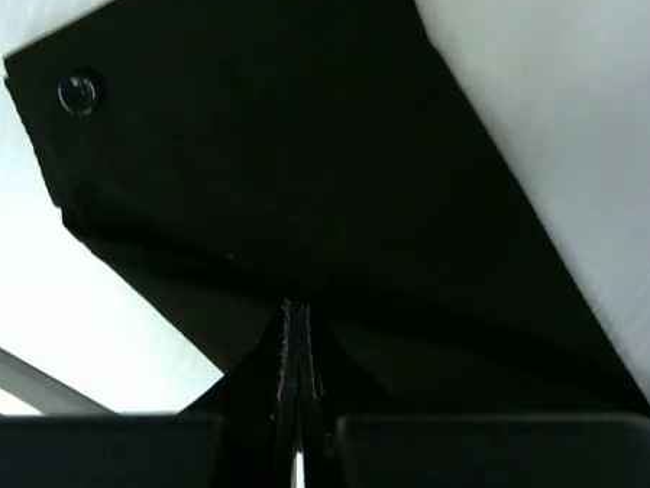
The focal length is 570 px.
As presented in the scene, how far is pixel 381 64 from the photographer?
0.15m

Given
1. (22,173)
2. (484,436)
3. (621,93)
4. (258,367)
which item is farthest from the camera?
(22,173)

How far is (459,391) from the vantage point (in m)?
0.17

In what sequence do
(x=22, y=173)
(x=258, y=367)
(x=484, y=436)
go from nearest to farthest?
(x=484, y=436) → (x=258, y=367) → (x=22, y=173)

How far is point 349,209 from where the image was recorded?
0.527ft

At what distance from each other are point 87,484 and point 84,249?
0.520 feet

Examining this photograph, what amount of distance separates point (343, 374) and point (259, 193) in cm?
7.9

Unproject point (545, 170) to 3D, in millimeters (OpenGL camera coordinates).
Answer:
(60, 20, -156)

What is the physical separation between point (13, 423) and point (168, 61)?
0.466ft

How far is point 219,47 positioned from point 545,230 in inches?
4.07

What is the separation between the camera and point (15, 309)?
0.18 metres

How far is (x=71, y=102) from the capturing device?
0.538 ft

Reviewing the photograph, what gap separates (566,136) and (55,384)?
0.18 m

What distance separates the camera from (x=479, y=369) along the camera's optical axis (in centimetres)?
17.0

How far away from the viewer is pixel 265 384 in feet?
0.30

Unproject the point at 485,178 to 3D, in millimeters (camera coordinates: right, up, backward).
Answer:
(44, 18, -156)

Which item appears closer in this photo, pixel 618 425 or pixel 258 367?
pixel 618 425

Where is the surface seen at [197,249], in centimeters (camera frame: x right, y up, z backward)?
(-3.8, -0.2, -16.8)

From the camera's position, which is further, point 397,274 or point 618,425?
point 397,274

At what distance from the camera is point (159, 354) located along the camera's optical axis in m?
0.18

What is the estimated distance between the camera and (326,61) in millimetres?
153

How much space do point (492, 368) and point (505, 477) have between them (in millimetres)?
145
